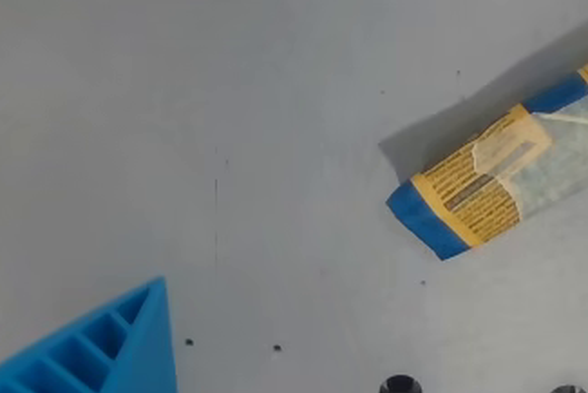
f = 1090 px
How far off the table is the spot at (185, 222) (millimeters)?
0
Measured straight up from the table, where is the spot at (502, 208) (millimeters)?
29
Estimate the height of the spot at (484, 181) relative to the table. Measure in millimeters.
29
